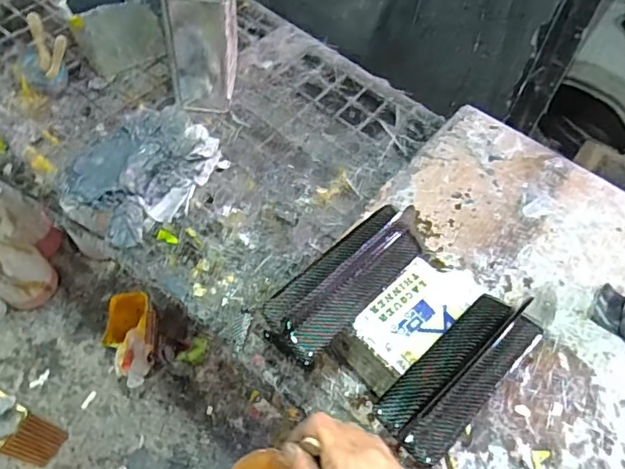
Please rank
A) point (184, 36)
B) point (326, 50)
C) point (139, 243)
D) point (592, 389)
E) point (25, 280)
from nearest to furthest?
1. point (592, 389)
2. point (139, 243)
3. point (184, 36)
4. point (326, 50)
5. point (25, 280)

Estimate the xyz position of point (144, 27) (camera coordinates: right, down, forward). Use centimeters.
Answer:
(-32.4, -39.8, 99.8)

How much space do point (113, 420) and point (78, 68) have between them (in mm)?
892

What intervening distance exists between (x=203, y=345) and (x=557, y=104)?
1.407 m

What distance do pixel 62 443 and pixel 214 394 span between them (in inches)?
15.60

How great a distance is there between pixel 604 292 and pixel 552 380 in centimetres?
17.4

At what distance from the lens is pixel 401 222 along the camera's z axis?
29.55 inches

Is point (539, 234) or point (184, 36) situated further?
point (184, 36)

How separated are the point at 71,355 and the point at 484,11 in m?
1.529

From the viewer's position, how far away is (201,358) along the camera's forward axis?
146.0 cm

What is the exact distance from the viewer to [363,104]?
3.400 ft

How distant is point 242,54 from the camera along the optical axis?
3.517 feet

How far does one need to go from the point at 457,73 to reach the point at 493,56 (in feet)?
0.382

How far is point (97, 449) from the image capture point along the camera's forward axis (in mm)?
1333

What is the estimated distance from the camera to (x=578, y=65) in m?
1.568

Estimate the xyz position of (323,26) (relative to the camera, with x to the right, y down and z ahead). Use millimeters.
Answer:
(38, -713, 1781)

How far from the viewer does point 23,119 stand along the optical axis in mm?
968

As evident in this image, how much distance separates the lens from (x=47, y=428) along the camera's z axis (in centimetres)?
133.1

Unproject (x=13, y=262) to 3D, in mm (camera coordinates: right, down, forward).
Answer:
(-797, 76, 1382)

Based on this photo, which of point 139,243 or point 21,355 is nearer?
point 139,243

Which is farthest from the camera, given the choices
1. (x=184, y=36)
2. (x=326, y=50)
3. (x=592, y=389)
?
(x=326, y=50)

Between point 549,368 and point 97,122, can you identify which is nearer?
point 549,368

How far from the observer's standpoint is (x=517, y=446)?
2.295 ft
